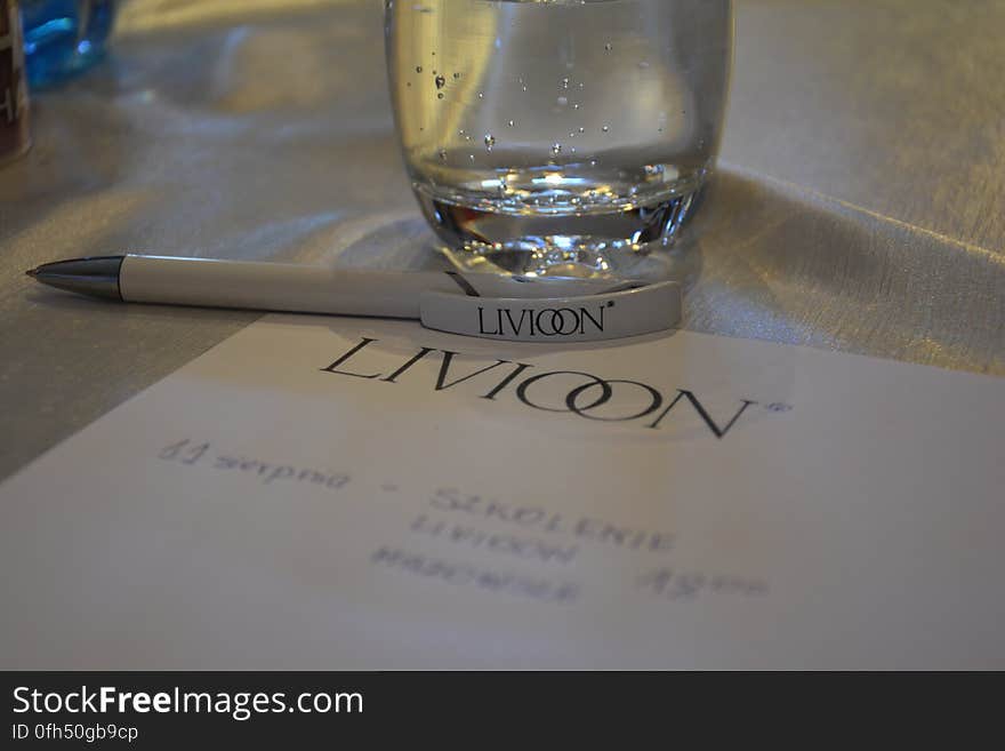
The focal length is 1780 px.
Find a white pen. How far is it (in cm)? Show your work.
Location: (374, 295)
Edge pixels: (26, 272), (675, 313)
Size in pixels = √((675 - 26)² + (313 - 272)²) = 650 px
True size ≈ 14.2 cm
Distance from the camera = focal length · true size / size in pixels = 1780 · 14.2 / 650 = 38.9 cm
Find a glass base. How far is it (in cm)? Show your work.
Location: (562, 238)
Edge pixels: (439, 236), (676, 240)
Size in pixels = √((676 - 439)² + (240 - 236)²) = 237 px
True size ≈ 5.4 cm
Distance from the camera = focal length · true size / size in pixels = 1780 · 5.4 / 237 = 40.6 cm
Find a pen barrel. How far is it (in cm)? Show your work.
Location: (276, 287)
Edge pixels: (119, 278), (448, 289)
Size in pixels = √((448 - 119)² + (289 - 278)²) = 329 px
True size ≈ 7.2 cm
Distance from the camera = focal length · true size / size in pixels = 1780 · 7.2 / 329 = 39.0 cm
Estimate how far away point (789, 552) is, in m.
0.304
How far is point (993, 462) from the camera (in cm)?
32.8
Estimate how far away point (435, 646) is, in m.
0.286
